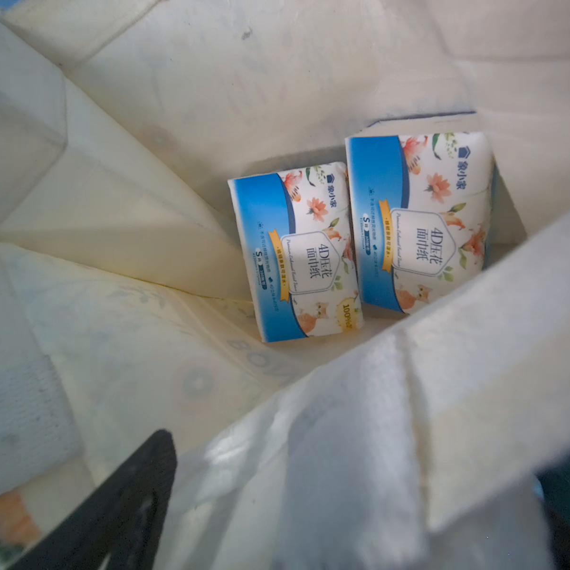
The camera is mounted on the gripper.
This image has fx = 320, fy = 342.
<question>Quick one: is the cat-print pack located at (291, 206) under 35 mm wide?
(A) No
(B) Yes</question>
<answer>(A)</answer>
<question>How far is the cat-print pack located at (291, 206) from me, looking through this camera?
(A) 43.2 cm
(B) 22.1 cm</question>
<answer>(B)</answer>
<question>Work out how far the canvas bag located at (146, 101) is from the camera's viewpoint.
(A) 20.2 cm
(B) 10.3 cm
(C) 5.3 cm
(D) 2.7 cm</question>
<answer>(A)</answer>
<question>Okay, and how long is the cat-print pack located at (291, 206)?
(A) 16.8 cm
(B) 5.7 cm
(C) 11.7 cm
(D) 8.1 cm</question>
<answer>(C)</answer>
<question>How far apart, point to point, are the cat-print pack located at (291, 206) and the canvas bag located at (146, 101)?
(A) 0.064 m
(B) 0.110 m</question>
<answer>(B)</answer>
